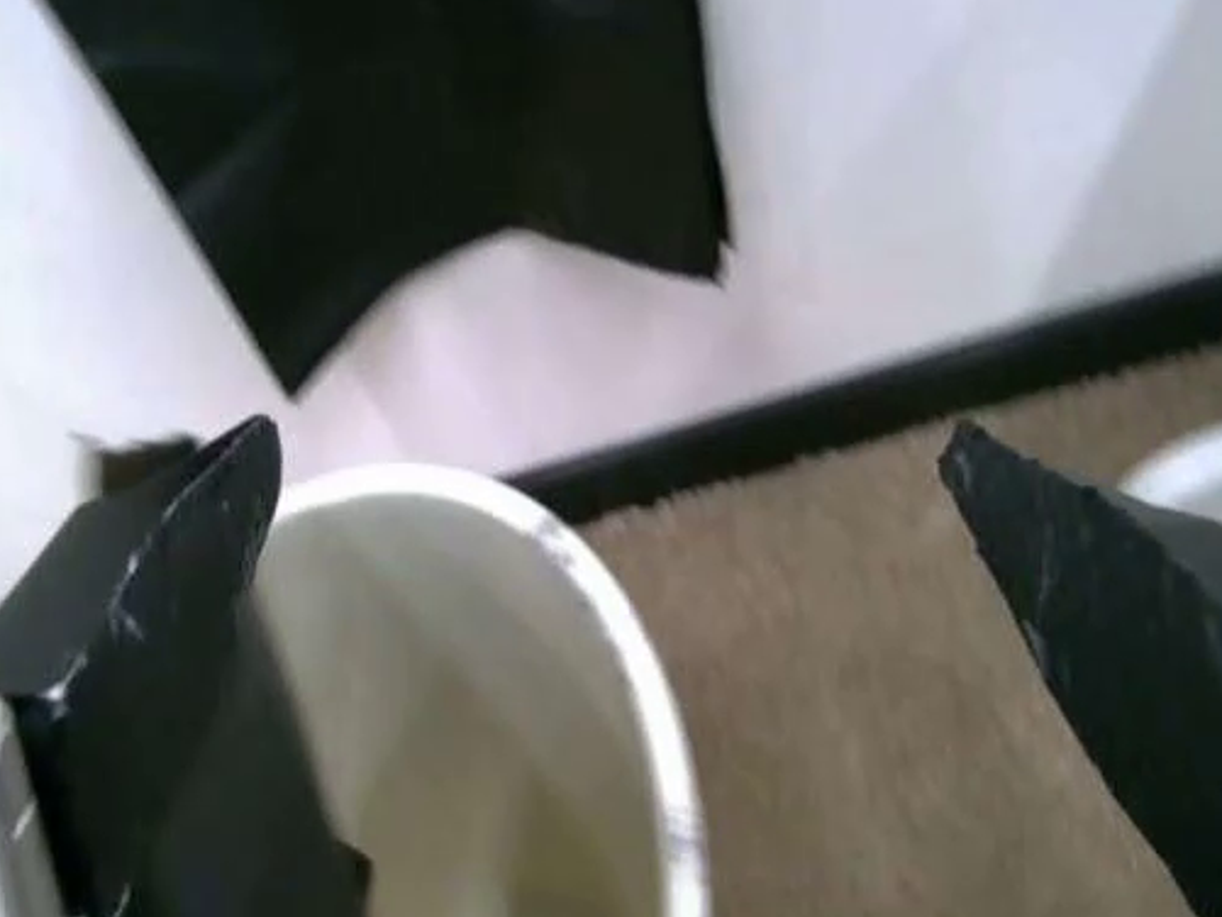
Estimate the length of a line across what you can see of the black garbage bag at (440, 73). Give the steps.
True span ≈ 26.4 cm
Endpoints: (122, 115), (698, 39)
Apparent span = √((698 − 122)² + (115 − 39)²) = 581 px
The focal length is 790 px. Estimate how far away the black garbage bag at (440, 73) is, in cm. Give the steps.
Distance = focal length × true span ÷ apparent span = 790 × 26.4 ÷ 581 = 35.9 cm
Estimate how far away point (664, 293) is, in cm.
51.3
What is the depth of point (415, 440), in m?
0.581
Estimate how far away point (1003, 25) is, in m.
0.421
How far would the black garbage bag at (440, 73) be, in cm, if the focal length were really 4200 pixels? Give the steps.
Distance = focal length × true span ÷ apparent span = 4200 × 26.4 ÷ 581 = 190.8 cm
